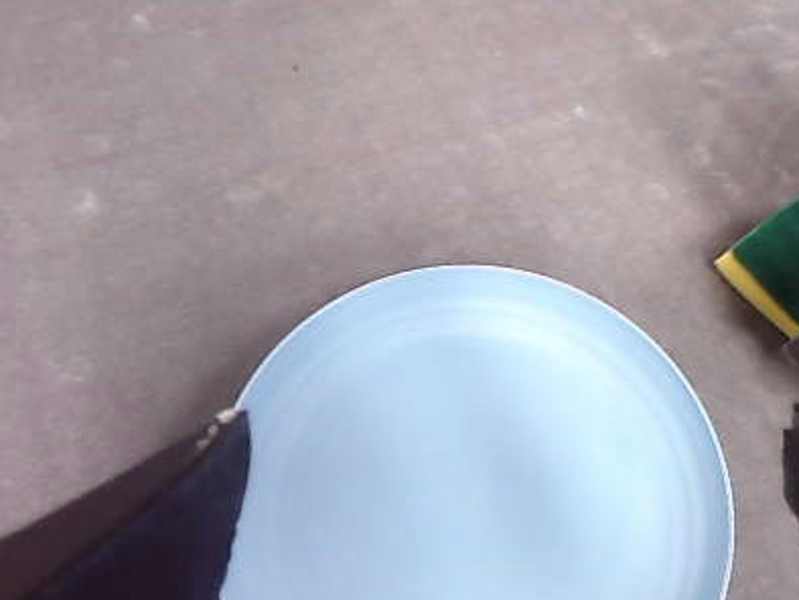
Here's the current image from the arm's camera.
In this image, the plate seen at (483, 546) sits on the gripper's left.
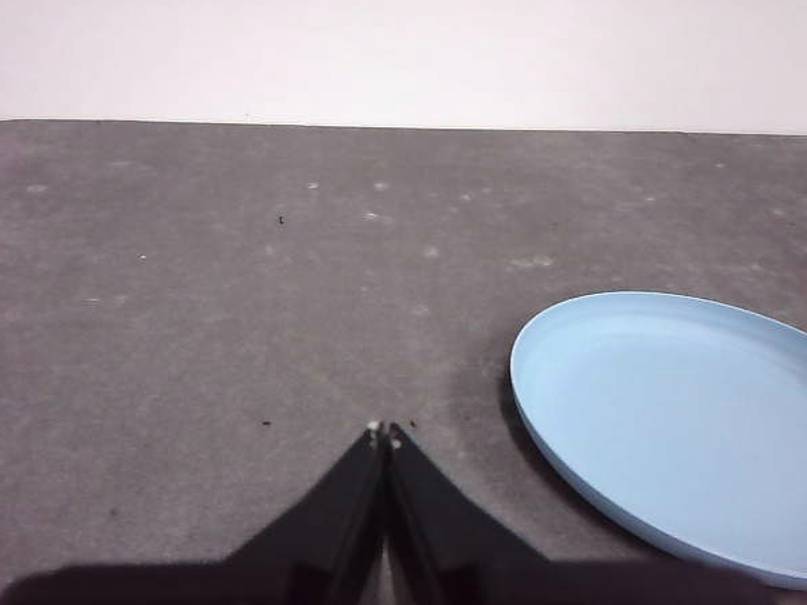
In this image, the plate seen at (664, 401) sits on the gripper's right.
